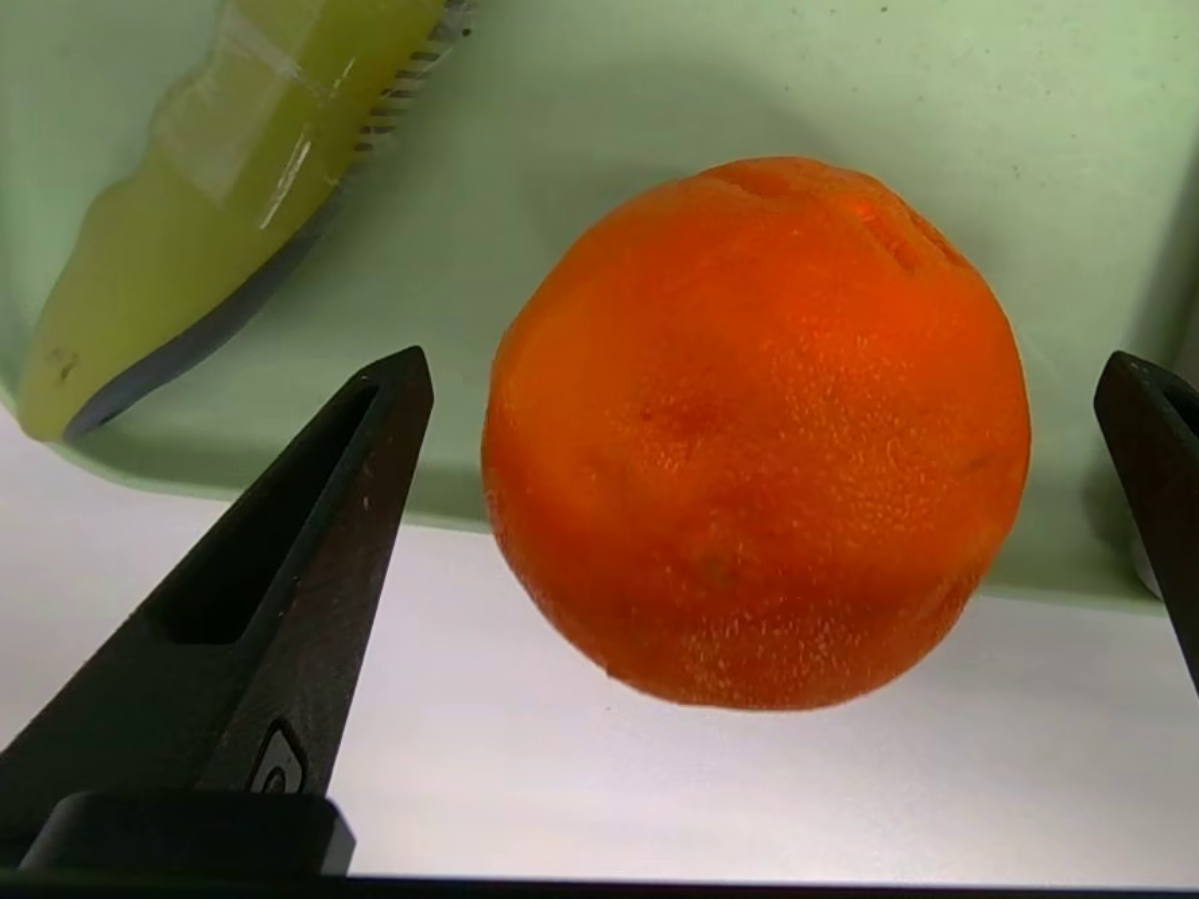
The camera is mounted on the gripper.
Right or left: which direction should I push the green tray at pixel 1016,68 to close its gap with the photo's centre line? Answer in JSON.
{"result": "left"}
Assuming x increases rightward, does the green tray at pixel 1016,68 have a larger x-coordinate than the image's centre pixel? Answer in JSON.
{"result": "yes"}
